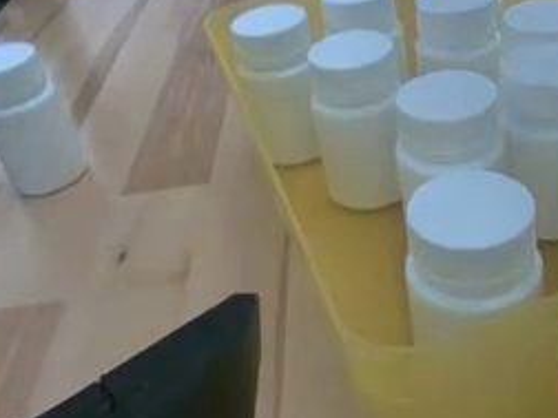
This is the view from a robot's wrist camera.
### Which one's nearer, the spot at pixel (12,18) or the spot at pixel (120,107)?
Options: the spot at pixel (12,18) | the spot at pixel (120,107)
the spot at pixel (120,107)

### Estimate the camera's range to the spot at pixel (412,220).
Options: 54.1 centimetres | 32.8 centimetres | 12.0 centimetres | 19.9 centimetres
19.9 centimetres

### What's the distance to the spot at pixel (337,175) from the camera position?
Options: 47.9 centimetres | 31.2 centimetres
31.2 centimetres

### Depth to the spot at pixel (215,29), please.
Options: 19.5 centimetres | 35.9 centimetres
35.9 centimetres

### Tell me the distance from the viewpoint to the spot at pixel (443,36).
Options: 6.3 centimetres | 18.5 centimetres | 10.8 centimetres | 31.6 centimetres
31.6 centimetres

### What distance is the spot at pixel (54,370) from the camera at?
Options: 28.5 centimetres | 15.1 centimetres | 8.0 centimetres
28.5 centimetres

